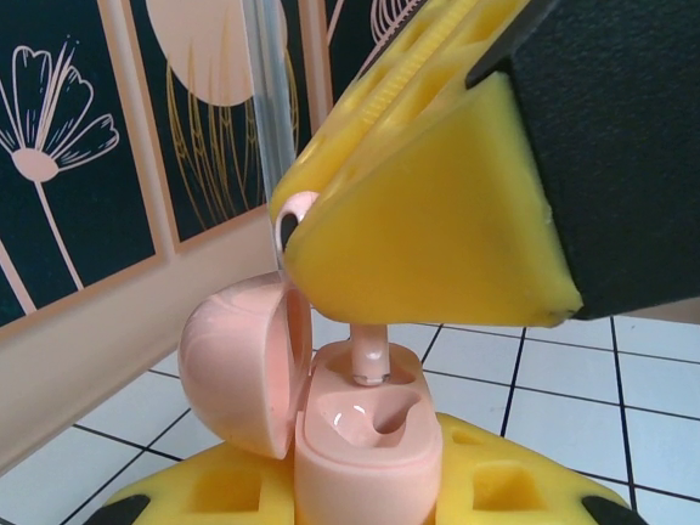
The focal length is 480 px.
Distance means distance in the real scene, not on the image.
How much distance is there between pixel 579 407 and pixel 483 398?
0.292 feet

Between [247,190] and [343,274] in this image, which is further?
[247,190]

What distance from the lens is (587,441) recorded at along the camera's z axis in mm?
408

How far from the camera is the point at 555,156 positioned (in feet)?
0.173

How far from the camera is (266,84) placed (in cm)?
75.6

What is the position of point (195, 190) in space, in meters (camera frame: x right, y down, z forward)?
(-0.211, -0.099, 0.660)

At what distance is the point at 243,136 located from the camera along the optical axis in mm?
746

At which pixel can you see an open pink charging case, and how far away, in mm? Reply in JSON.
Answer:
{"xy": [366, 459], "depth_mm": 58}

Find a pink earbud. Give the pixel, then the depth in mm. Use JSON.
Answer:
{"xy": [370, 354], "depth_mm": 75}

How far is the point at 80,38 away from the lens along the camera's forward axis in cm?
49.1

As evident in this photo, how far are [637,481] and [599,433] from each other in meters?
0.055

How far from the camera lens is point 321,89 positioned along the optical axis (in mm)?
747

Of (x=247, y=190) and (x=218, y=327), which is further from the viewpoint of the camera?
(x=247, y=190)

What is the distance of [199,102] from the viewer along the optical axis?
25.70 inches

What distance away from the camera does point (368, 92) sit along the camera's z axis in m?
0.085

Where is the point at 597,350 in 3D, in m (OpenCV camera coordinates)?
(0.279, 0.099, 0.534)

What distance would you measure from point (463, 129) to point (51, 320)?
0.545 metres

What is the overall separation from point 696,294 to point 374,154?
0.047m

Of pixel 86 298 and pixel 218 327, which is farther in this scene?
pixel 86 298
